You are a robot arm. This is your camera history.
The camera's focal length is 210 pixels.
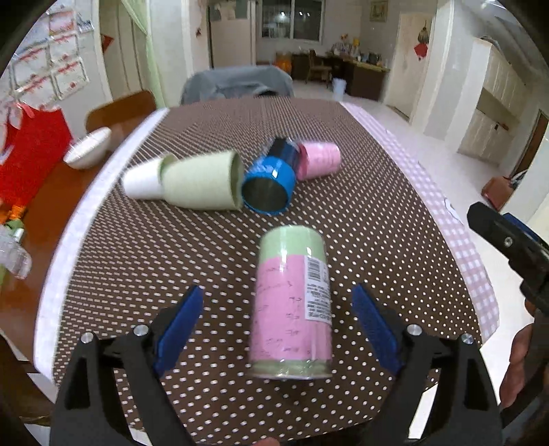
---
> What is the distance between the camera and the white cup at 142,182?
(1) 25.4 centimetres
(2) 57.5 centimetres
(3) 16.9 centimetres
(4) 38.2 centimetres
(1) 25.4 centimetres
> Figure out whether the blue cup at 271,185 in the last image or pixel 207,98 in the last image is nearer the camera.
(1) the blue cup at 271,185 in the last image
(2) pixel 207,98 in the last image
(1) the blue cup at 271,185 in the last image
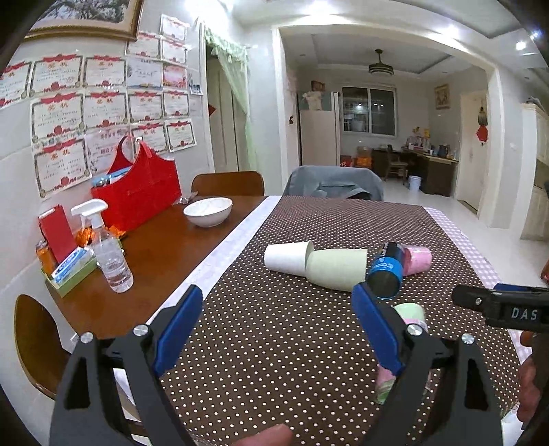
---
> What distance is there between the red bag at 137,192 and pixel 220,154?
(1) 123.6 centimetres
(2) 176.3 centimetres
(2) 176.3 centimetres
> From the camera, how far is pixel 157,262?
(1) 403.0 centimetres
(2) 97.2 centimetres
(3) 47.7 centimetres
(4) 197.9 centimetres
(3) 47.7 centimetres
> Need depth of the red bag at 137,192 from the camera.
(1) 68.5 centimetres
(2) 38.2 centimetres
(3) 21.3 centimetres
(1) 68.5 centimetres
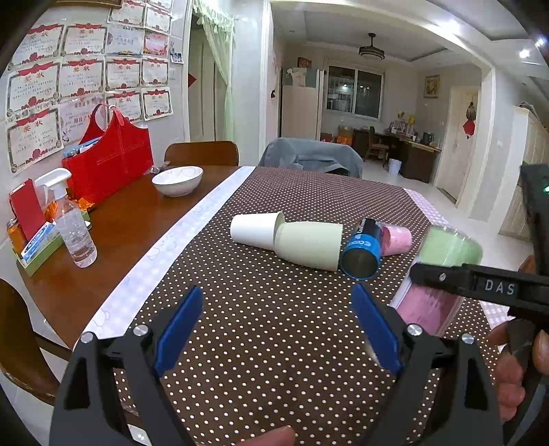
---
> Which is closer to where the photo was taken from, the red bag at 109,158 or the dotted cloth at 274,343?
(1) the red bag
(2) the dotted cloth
(2) the dotted cloth
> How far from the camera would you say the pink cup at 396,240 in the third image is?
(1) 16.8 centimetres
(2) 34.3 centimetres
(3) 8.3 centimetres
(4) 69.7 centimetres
(2) 34.3 centimetres
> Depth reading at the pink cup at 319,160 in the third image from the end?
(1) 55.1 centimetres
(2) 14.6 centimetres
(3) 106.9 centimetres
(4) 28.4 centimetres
(4) 28.4 centimetres
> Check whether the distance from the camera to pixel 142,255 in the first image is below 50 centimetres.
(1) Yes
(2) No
(1) Yes
